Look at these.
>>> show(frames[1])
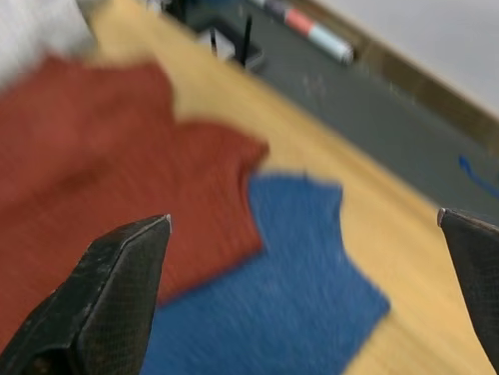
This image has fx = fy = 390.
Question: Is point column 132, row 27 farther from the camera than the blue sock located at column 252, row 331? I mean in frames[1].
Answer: Yes

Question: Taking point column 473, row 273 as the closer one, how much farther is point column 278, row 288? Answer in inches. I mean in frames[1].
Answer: About 3.9 in

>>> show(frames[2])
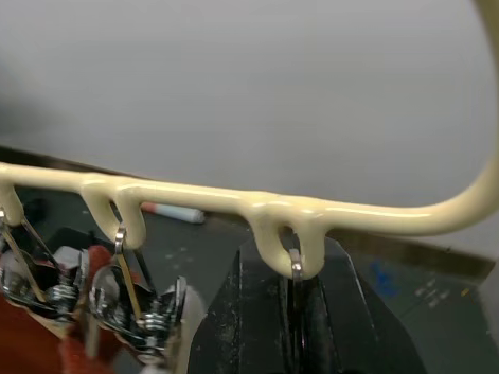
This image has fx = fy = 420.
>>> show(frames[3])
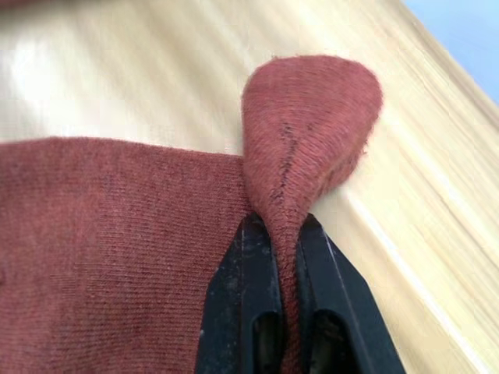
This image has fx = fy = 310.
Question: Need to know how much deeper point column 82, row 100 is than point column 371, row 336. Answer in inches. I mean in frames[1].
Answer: About 2.5 in

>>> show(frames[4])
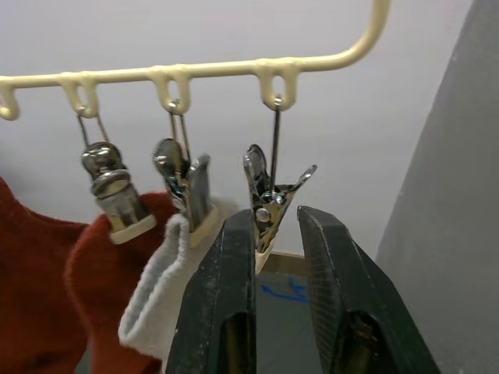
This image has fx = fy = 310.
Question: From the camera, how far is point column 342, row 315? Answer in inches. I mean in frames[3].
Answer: About 2.3 in

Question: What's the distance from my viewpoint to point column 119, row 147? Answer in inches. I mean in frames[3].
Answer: About 3.9 in

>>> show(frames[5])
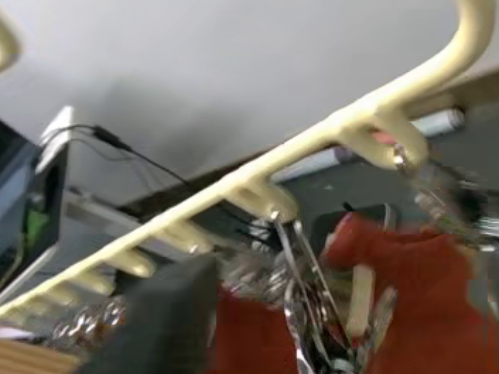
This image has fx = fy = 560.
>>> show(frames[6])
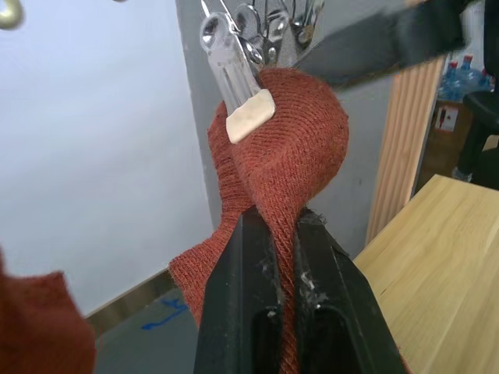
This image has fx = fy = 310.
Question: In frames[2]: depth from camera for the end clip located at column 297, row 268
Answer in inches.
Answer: About 2.9 in

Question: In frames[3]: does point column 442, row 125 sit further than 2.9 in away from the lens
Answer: Yes

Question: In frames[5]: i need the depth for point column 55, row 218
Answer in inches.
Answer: About 40.9 in

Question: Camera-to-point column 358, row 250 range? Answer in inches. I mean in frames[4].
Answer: About 3.0 in

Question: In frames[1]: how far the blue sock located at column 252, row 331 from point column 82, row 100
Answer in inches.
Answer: About 6.7 in

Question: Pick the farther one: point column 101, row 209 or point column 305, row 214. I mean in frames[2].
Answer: Point column 101, row 209

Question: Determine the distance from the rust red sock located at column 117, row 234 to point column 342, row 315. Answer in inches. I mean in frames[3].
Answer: About 2.5 in

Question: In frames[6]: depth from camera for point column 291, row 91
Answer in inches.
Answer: About 3.9 in

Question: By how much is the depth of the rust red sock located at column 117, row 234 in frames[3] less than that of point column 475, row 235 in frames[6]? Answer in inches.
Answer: 10.1 in

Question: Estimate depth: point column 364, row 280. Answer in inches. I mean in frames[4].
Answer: About 2.7 in

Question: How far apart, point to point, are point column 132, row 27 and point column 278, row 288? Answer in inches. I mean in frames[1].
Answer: About 8.2 in

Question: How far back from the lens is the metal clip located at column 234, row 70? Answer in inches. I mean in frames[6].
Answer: About 4.4 in

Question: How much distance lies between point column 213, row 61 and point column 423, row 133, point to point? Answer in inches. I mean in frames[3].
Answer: About 4.2 in

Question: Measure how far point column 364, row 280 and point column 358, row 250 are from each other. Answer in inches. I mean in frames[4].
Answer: About 0.4 in

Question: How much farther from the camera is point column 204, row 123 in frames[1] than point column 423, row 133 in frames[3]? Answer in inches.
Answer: 3.4 in

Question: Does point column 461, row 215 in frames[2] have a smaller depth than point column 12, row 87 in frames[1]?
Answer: Yes

